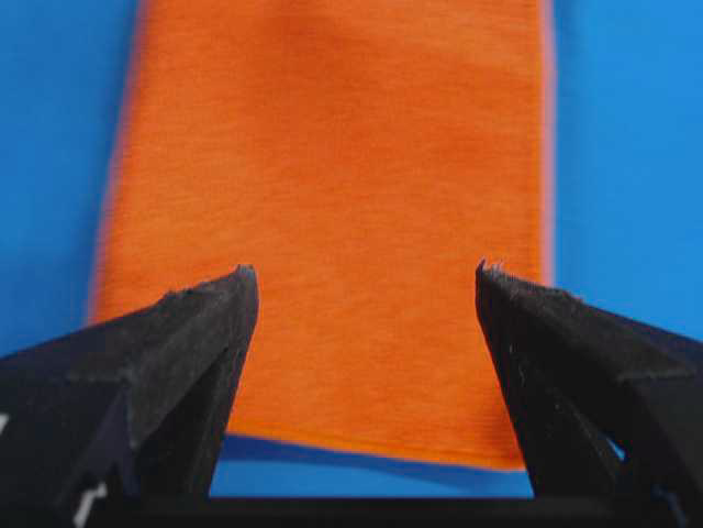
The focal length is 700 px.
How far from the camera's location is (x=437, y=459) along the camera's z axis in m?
0.235

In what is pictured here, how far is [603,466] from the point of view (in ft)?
0.352

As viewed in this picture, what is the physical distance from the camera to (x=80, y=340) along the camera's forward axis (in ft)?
0.314

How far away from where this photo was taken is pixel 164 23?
25.6 centimetres

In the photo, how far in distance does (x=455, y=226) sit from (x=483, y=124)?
1.68 inches

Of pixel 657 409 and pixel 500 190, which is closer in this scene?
pixel 657 409

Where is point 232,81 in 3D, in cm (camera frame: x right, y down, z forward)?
(-3.9, -6.5, 25.5)

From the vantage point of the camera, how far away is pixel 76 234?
23.4 cm

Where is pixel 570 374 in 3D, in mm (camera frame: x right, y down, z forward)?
(34, 17, 103)

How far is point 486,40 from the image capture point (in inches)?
10.80

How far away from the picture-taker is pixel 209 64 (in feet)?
0.837

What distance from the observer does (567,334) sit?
0.105 metres

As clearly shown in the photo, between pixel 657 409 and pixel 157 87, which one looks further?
pixel 157 87

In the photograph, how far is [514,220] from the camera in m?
0.260

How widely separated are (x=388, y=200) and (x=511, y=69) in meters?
0.075

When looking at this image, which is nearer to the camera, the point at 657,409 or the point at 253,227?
the point at 657,409

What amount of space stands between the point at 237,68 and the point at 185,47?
20 mm

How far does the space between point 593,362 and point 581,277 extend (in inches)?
6.90

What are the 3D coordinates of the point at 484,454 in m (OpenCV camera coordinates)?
(0.050, 0.066, 0.238)

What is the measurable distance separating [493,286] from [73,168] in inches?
6.31

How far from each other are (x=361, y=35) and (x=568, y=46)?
87 millimetres
